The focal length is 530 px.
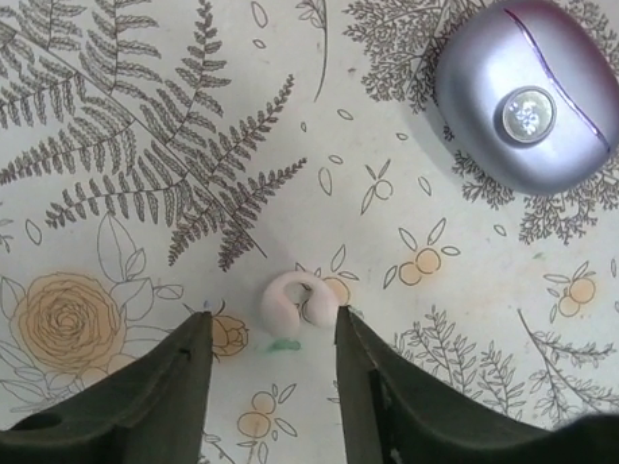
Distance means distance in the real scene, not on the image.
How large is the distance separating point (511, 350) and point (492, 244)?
0.043 metres

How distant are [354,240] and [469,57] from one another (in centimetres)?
7.1

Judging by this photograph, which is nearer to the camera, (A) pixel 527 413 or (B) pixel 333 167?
(B) pixel 333 167

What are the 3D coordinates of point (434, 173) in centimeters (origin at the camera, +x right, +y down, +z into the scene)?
(4.4, -2.1, 19.2)

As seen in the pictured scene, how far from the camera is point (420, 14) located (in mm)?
183

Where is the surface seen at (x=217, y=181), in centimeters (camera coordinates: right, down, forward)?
(-3.2, -1.8, 18.6)

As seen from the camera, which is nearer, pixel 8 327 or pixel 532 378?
pixel 8 327

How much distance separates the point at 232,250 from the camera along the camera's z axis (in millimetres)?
190

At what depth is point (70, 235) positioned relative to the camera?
18.4 cm

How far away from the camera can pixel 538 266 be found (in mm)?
201

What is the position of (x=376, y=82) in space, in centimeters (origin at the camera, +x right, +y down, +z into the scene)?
(2.3, -5.1, 18.5)

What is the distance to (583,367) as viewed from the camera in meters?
0.210

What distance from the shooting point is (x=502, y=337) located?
0.672ft

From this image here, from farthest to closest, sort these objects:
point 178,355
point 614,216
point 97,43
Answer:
point 614,216
point 97,43
point 178,355

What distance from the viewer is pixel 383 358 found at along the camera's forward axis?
0.352ft

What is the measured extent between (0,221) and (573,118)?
0.192 meters

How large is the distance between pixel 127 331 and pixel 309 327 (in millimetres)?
68

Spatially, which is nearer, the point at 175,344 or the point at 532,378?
the point at 175,344

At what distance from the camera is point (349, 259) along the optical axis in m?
0.195

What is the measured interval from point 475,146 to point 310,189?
0.184 ft

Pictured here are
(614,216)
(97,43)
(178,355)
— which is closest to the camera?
(178,355)

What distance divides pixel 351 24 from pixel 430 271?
9.1 centimetres

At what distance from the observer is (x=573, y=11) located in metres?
0.187
